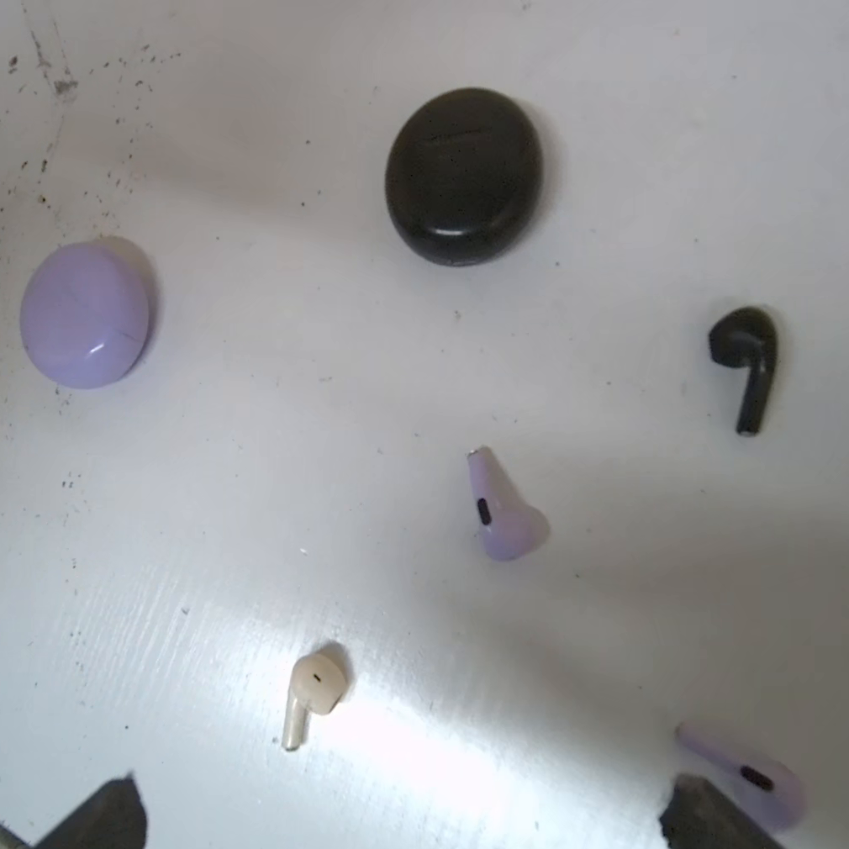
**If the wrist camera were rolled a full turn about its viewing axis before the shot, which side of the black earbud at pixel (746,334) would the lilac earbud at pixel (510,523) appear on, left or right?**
Left.

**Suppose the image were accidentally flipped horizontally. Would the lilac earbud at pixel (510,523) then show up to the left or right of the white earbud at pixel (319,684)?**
Left.

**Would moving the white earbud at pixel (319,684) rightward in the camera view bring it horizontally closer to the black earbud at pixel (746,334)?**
Yes.

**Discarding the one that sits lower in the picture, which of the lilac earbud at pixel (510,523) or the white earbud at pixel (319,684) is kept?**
The lilac earbud.

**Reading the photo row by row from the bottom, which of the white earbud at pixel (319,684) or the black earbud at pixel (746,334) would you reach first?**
The white earbud.

